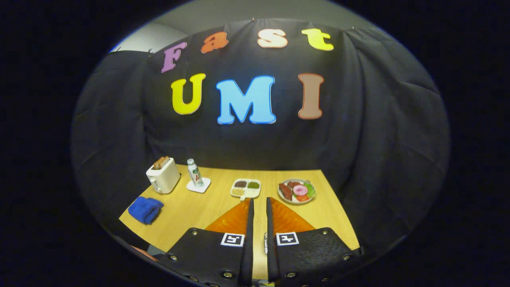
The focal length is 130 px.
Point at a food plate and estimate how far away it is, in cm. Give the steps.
Position in the image: (245, 188)
Edges: (230, 189), (260, 189)
Size in the image = 260 - 230 = 30 px
Actual size ~ 16.4 cm
Distance from the camera = focal length * actual size / size in the image = 130 * 16.4 / 30 = 71.1 cm
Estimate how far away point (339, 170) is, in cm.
75.0
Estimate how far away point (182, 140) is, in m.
0.869
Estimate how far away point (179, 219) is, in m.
0.450
